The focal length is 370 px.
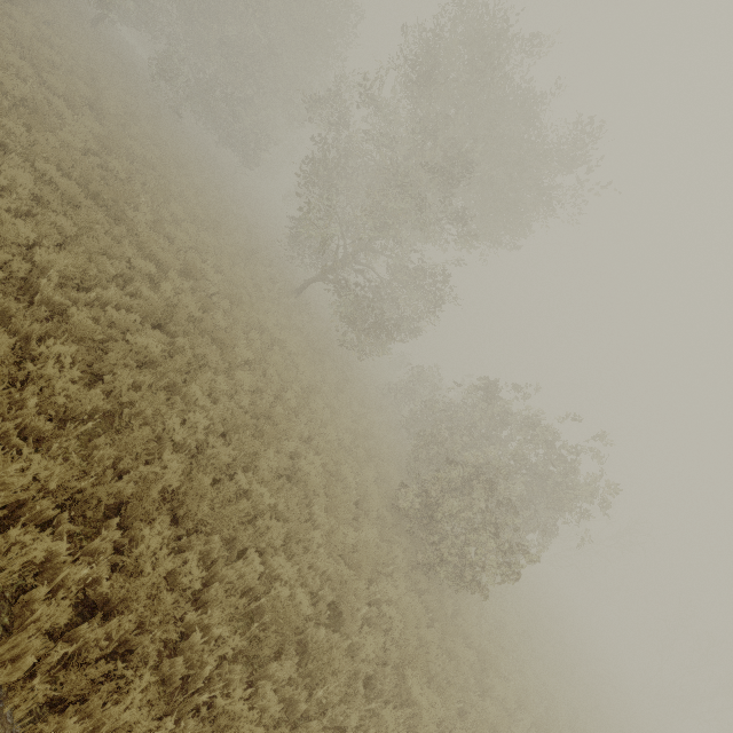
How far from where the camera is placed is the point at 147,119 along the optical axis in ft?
62.1

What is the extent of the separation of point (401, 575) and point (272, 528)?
194 inches

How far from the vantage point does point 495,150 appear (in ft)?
59.9

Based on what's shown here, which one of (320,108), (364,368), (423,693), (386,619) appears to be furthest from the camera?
(364,368)

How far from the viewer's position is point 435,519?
11.2 metres

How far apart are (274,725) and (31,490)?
13.4ft

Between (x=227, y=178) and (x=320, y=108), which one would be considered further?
(x=227, y=178)

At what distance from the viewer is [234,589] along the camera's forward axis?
500cm

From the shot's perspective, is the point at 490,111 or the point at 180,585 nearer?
the point at 180,585

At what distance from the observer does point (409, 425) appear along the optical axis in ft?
69.3

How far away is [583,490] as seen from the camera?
1250 centimetres

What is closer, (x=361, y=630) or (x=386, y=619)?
(x=361, y=630)

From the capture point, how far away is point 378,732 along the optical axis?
18.8 feet

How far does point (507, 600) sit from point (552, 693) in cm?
355

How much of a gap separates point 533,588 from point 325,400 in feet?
71.2

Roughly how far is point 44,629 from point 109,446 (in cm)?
231

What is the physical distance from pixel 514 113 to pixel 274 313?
14.5 m

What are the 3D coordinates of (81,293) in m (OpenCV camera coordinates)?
(-4.84, -1.24, 6.24)

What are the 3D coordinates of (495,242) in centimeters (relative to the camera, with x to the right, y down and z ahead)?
(697, -672, 1983)

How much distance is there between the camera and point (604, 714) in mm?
17750

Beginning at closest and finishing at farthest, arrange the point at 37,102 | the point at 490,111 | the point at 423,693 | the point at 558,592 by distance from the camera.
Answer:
1. the point at 423,693
2. the point at 37,102
3. the point at 490,111
4. the point at 558,592
